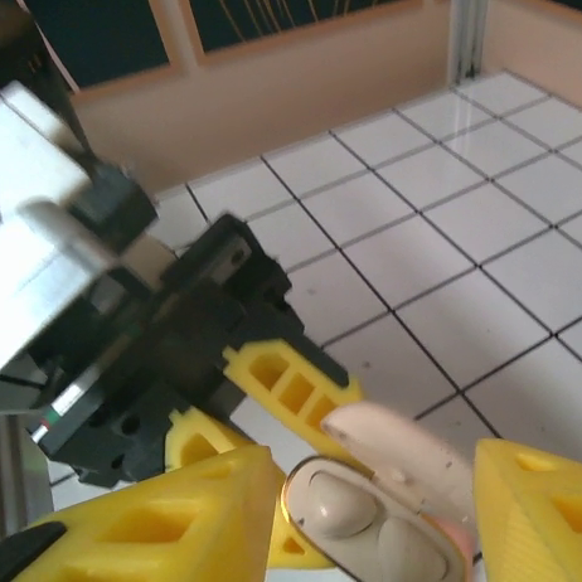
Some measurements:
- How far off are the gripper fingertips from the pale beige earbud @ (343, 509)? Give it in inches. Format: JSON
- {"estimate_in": 1.7}
